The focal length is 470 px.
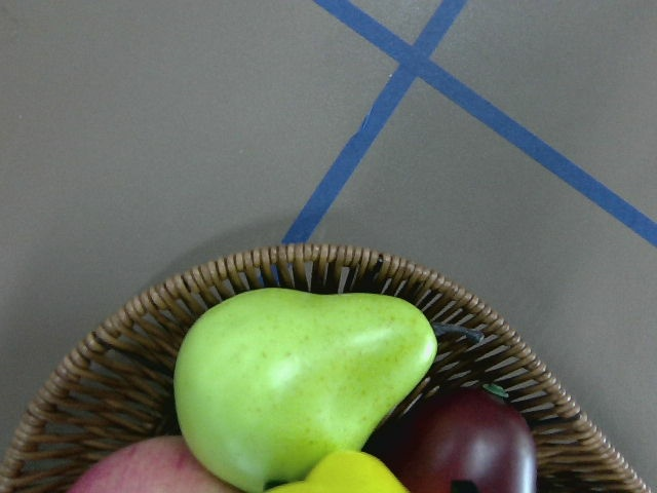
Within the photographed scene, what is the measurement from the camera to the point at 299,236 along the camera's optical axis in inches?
8.81

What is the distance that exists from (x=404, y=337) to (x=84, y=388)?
12.2cm

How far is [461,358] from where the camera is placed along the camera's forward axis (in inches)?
8.11

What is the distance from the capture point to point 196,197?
21.8 cm

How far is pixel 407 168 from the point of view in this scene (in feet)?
0.75

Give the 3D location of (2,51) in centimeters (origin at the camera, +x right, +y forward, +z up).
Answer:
(-14.5, 20.9, 8.6)

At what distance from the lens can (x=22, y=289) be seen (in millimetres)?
209

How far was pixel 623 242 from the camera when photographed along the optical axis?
0.796 feet

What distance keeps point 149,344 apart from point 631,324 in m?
0.23

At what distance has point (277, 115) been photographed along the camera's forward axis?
0.22 m

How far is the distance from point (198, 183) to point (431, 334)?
12.4 cm

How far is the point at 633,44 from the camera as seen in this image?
243 mm

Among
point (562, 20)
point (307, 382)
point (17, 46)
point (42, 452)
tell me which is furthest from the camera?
point (562, 20)

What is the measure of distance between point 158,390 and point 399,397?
10.7 cm

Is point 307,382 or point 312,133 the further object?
point 312,133

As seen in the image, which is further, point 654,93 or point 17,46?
point 654,93

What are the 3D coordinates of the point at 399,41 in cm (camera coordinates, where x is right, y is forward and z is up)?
(3.4, 22.9, 9.8)

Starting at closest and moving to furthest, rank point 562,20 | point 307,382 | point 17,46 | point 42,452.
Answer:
point 307,382
point 42,452
point 17,46
point 562,20

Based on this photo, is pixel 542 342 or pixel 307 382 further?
pixel 542 342

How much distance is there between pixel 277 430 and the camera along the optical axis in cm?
14.2

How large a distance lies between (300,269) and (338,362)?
0.05 meters

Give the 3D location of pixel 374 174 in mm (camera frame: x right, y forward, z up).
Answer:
(22, 228, 34)

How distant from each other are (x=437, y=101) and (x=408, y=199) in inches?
1.99
